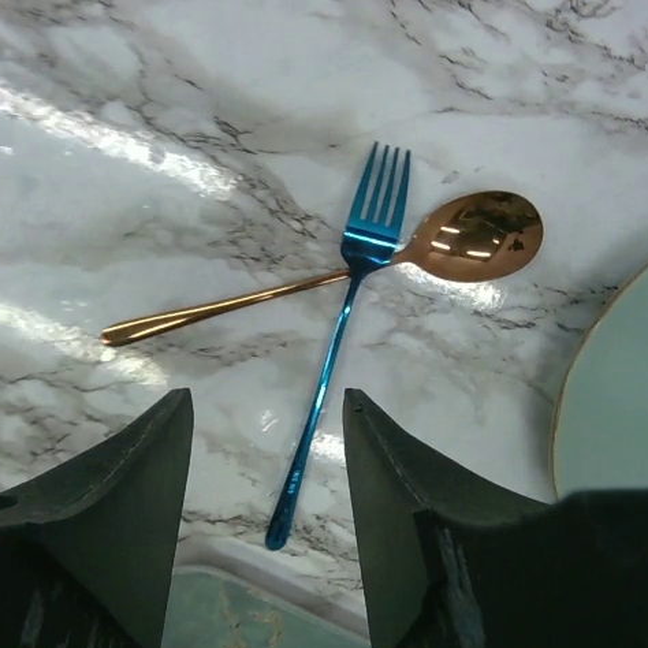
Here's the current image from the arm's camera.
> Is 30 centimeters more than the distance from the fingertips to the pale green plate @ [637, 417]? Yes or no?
yes
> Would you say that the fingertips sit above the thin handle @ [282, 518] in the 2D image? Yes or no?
yes
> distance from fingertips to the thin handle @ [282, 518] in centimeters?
15.8 centimeters
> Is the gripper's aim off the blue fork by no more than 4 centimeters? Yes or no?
no
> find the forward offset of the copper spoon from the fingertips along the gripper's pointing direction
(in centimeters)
9.6 centimeters
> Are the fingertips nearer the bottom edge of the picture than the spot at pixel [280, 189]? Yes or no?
yes
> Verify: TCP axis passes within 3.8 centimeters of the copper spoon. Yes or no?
no
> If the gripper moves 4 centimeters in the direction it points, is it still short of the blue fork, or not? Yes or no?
yes
